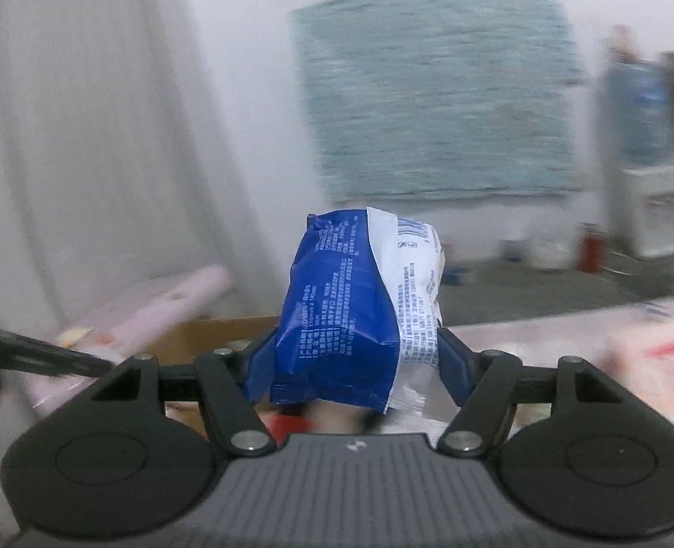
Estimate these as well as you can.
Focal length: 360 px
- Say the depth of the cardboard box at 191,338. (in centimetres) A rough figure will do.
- 65 cm
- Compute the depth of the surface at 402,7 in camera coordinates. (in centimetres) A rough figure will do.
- 131 cm
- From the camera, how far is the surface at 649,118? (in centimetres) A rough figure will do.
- 80 cm
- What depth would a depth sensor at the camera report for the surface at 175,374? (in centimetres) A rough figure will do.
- 9 cm
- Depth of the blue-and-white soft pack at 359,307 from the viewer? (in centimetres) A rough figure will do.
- 13 cm
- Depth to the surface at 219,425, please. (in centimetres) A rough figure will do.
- 6 cm
